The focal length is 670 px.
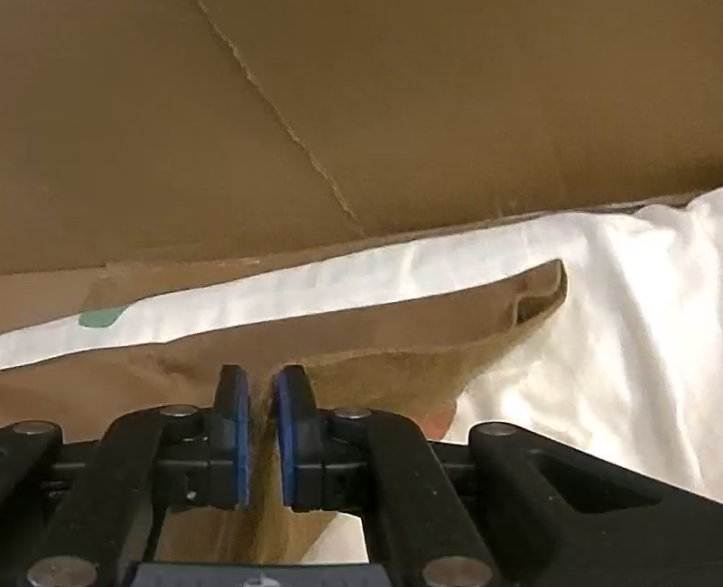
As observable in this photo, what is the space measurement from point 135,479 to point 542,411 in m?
0.208

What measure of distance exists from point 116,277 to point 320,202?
0.186 metres

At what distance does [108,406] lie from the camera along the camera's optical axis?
0.342 metres

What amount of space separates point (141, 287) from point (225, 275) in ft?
0.236

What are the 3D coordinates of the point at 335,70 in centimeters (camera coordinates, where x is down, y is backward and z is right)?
(-9.6, -28.1, -1.0)

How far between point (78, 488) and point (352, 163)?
10.66 inches

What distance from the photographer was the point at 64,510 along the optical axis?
2.61 inches

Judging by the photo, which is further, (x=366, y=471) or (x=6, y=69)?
(x=6, y=69)

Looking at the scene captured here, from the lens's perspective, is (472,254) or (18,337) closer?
(472,254)

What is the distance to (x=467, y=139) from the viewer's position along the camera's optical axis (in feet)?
0.983

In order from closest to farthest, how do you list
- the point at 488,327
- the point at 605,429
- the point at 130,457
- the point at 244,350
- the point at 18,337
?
the point at 130,457, the point at 605,429, the point at 488,327, the point at 244,350, the point at 18,337

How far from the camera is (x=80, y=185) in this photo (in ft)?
1.298

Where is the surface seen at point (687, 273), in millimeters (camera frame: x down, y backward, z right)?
(-5, -255, 135)

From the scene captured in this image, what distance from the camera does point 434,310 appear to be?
299mm

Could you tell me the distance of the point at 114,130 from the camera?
13.60 inches

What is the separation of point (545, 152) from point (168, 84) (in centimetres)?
18.4

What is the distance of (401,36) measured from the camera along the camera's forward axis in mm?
260

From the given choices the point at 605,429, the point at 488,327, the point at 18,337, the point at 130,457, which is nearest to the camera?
the point at 130,457

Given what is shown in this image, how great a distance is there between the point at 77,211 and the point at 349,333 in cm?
22.4

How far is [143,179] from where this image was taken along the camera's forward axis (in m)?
0.374

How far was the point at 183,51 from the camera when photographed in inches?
11.39

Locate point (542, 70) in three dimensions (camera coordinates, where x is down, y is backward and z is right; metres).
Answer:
(-0.090, -0.261, 0.077)
